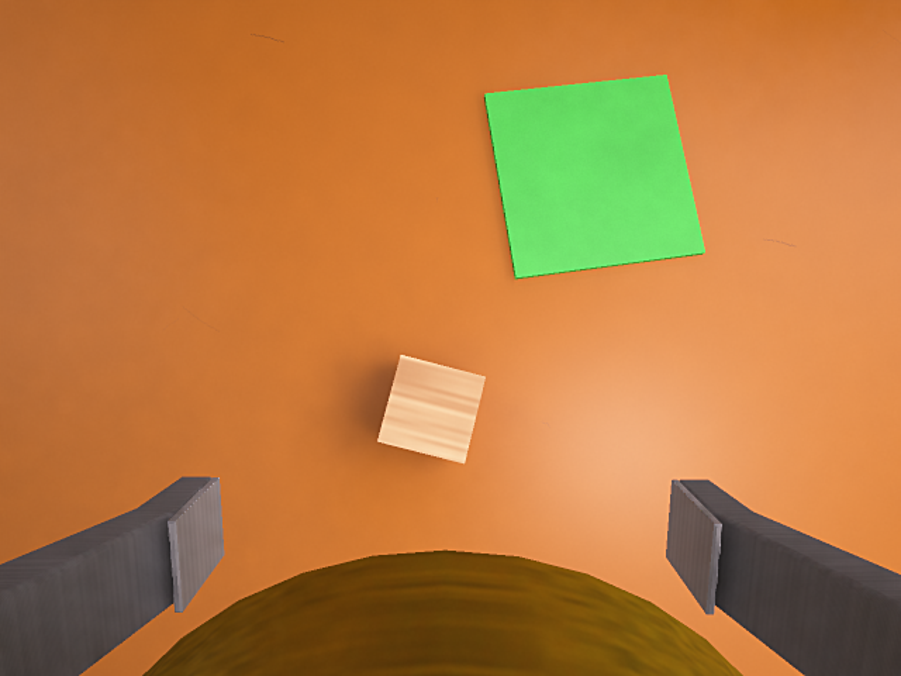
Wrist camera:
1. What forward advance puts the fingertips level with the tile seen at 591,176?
0.191 meters
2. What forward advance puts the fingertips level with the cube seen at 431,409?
0.113 meters
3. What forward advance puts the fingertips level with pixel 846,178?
0.204 meters
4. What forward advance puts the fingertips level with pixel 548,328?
0.168 meters
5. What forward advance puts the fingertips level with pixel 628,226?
0.183 meters
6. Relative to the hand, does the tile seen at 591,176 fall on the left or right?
Right
